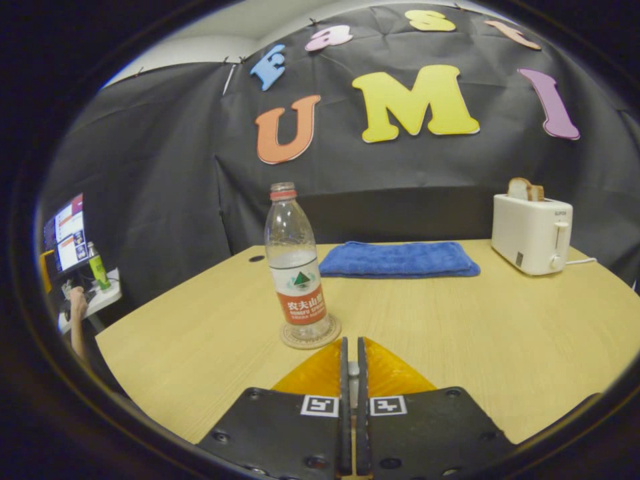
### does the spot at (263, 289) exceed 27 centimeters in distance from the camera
Yes.

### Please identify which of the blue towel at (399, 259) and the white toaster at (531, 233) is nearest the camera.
white toaster

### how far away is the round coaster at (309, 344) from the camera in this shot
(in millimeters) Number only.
259

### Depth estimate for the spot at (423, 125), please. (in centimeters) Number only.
49.7

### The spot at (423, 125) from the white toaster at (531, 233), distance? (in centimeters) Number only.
45.8

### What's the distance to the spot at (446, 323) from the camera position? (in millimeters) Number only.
241

